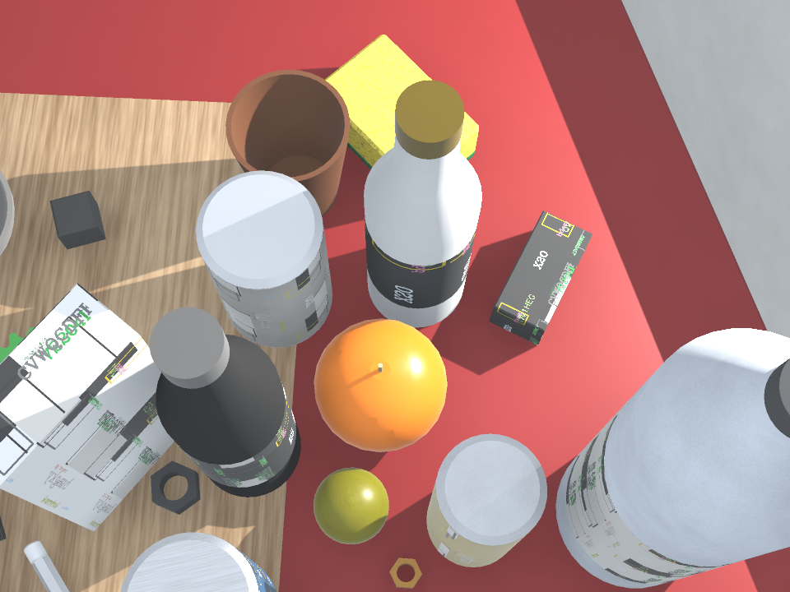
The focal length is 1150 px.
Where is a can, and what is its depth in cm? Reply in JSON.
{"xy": [485, 499], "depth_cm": 54.1}
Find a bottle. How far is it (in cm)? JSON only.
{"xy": [224, 404], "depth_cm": 50.9}
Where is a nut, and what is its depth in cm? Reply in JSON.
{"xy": [161, 481], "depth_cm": 66.4}
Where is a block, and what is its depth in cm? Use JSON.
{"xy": [77, 219], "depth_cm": 69.8}
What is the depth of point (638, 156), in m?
0.743
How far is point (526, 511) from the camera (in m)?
0.540
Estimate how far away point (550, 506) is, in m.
0.674
